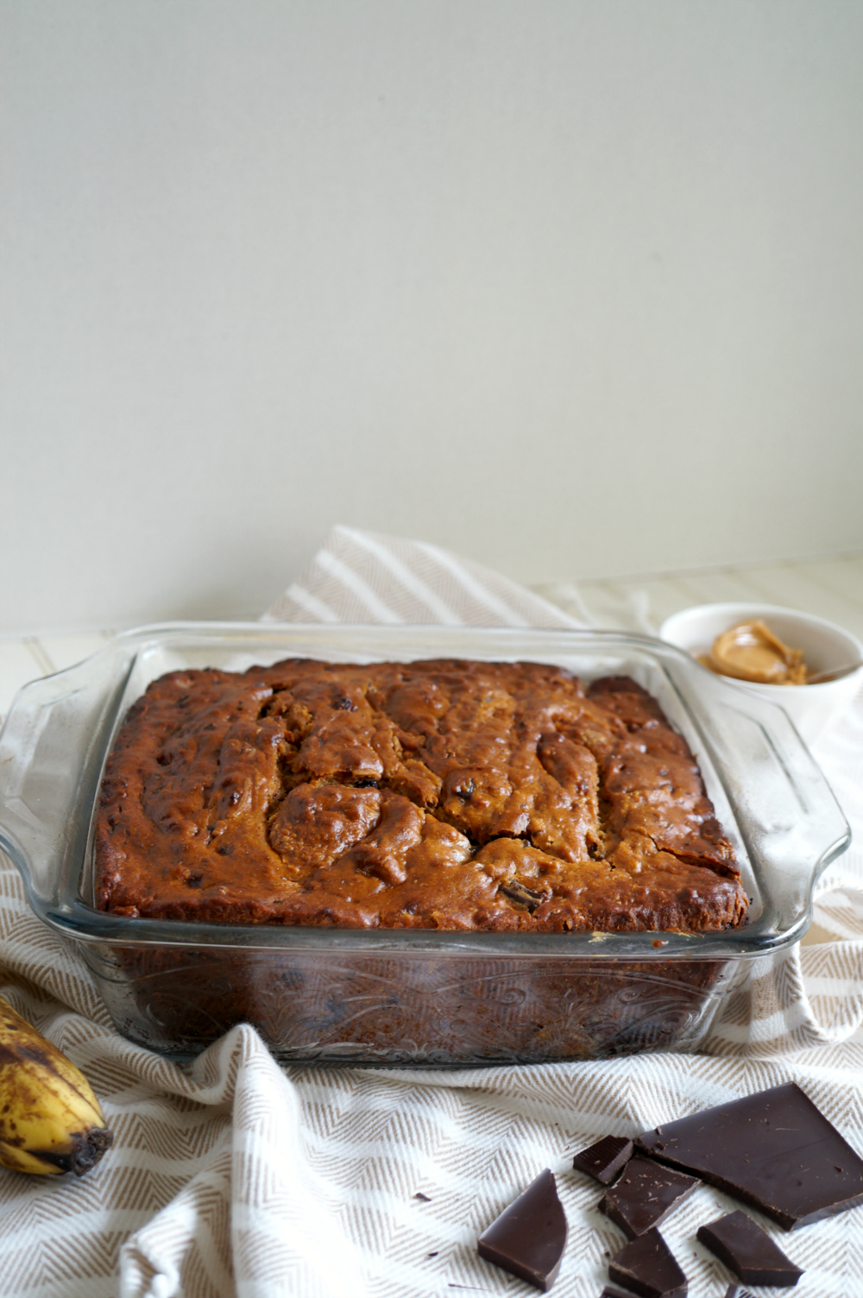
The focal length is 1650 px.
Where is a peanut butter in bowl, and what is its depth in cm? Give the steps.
Position in the image: (755, 656)
Opposite edges: (711, 645), (806, 669)
Apparent span = sqrt((806 - 711)^2 + (669 - 645)^2) = 98 px
Actual span ≈ 4.1 cm
Distance = focal length * actual span / apparent span = 1650 * 4.1 / 98 = 69.0 cm
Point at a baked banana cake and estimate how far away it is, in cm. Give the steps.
Position in the image: (407, 805)
Opposite edges: (102, 790), (714, 815)
Apparent span = sqrt((714 - 102)^2 + (815 - 790)^2) = 613 px
Actual span ≈ 19.5 cm
Distance = focal length * actual span / apparent span = 1650 * 19.5 / 613 = 52.5 cm
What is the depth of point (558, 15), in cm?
71.7
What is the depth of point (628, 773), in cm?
55.0
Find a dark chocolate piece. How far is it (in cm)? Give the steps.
Position in the image: (528, 1235)
Opposite edges: (517, 1275), (546, 1167)
Apparent span = sqrt((546 - 517)^2 + (1275 - 1167)^2) = 112 px
Actual span ≈ 3.0 cm
Distance = focal length * actual span / apparent span = 1650 * 3.0 / 112 = 44.2 cm
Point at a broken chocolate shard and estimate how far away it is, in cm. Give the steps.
Position in the image: (749, 1251)
Opposite edges: (708, 1223), (796, 1282)
Apparent span = sqrt((796 - 708)^2 + (1282 - 1223)^2) = 106 px
Actual span ≈ 2.9 cm
Distance = focal length * actual span / apparent span = 1650 * 2.9 / 106 = 45.1 cm
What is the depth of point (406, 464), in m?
0.804
